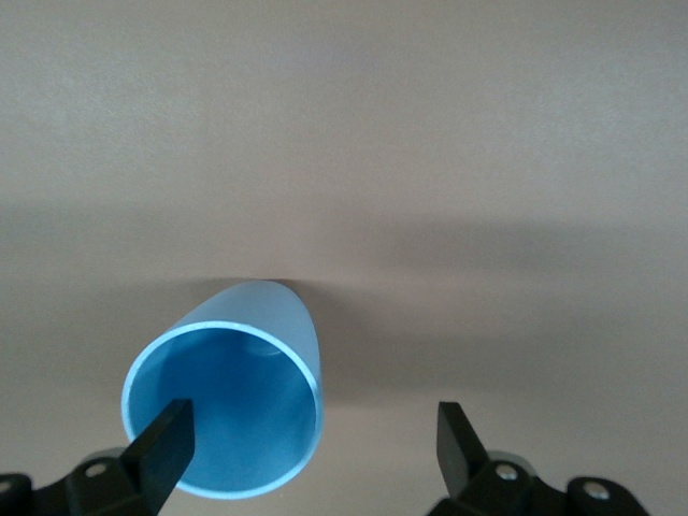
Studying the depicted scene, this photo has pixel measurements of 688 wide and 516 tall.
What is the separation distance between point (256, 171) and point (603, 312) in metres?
0.24

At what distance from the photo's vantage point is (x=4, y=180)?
238 millimetres

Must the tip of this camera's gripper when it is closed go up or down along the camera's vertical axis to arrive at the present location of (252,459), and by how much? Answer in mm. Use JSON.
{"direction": "down", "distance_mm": 32}

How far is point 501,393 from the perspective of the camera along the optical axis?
0.28 m

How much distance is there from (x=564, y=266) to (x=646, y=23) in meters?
0.14

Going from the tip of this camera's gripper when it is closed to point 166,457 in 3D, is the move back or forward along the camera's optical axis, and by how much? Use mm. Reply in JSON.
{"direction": "back", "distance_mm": 37}

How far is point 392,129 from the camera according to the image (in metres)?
0.24

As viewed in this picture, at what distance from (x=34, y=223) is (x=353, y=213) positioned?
18.8 centimetres

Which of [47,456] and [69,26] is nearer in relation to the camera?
[69,26]

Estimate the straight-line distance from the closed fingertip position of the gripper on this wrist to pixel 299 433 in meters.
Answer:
0.04

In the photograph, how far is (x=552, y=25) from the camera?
0.23 m

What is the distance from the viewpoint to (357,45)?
227mm

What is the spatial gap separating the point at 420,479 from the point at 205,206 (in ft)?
0.77

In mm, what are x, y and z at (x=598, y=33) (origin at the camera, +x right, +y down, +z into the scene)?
(140, -126, 229)

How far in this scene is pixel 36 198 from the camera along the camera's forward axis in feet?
0.79

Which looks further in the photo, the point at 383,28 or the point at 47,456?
the point at 47,456

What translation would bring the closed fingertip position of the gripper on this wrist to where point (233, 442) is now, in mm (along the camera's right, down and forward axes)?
(-44, 29, 36)

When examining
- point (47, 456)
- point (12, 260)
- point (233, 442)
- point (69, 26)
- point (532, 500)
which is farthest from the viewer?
point (47, 456)

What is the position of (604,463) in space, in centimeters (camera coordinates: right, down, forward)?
(18.3, 14.5, 29.2)

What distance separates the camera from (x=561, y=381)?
10.90 inches

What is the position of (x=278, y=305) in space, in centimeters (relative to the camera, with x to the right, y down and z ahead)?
(-3.3, 2.3, 20.5)

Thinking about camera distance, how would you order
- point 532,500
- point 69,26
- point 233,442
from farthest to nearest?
point 69,26
point 233,442
point 532,500

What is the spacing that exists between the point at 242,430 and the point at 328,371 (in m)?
0.07

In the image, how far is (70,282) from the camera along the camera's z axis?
0.827ft

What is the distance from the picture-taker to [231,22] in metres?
0.22

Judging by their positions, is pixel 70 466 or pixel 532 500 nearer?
pixel 532 500

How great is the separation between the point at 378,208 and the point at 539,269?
0.11m
